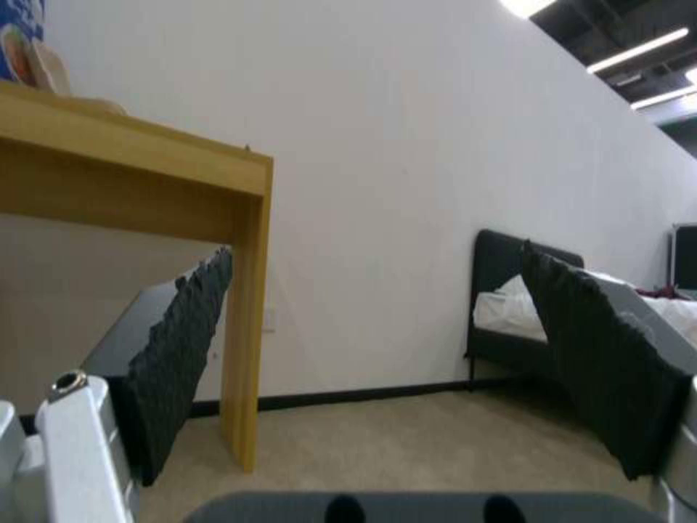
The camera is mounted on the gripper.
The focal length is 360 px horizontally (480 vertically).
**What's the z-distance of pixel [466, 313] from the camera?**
In camera coordinates, pixel [466, 313] has a depth of 2.32 meters.

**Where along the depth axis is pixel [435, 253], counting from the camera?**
Looking through the camera, pixel [435, 253] is about 2.17 meters away.

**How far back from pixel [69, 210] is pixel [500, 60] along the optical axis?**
Seen from the camera, pixel [500, 60] lies further off than pixel [69, 210] by about 1.24 meters.

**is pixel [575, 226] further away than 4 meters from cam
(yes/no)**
no

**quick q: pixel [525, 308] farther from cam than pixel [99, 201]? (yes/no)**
yes

